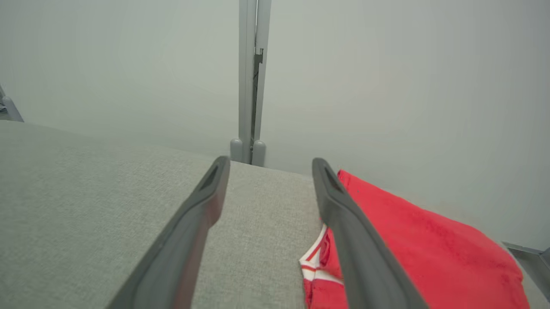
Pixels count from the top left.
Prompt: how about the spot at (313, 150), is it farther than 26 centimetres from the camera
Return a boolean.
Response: true

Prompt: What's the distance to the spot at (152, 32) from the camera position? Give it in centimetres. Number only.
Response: 51.4

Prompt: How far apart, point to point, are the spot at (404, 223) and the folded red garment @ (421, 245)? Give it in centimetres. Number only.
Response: 2.8

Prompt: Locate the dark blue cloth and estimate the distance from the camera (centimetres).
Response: can't see any dark blue cloth

